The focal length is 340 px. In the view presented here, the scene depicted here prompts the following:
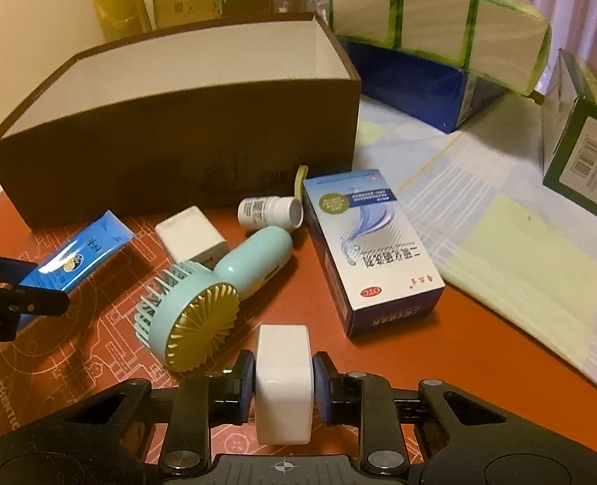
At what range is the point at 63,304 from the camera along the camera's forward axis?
196mm

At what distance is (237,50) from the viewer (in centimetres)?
41.3

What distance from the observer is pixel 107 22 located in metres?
1.18

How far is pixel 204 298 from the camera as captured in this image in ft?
0.60

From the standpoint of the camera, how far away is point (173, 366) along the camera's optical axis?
0.592 feet

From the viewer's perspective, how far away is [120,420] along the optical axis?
62mm

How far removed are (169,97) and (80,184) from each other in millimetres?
125

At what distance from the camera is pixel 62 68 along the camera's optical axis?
34.3 centimetres

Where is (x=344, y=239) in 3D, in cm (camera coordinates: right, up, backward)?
(3.1, 0.2, -23.1)

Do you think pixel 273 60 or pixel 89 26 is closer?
pixel 273 60

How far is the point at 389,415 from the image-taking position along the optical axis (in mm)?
71

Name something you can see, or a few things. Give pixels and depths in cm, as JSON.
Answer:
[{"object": "blue-and-white medicine box", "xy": [370, 252], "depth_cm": 22.4}, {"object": "blue box", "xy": [418, 80], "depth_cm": 37.2}, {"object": "mint hand fan", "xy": [210, 298], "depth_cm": 18.3}, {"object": "small white pill bottle", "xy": [270, 213], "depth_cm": 26.4}, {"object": "white charger block", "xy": [283, 387], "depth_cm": 11.3}]

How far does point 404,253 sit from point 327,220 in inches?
2.27

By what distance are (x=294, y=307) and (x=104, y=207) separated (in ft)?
0.67

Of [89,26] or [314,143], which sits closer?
[314,143]

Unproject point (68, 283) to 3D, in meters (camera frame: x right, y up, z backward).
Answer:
(-0.164, -0.026, -0.209)

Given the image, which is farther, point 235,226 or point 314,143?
point 235,226

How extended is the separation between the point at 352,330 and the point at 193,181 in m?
0.18
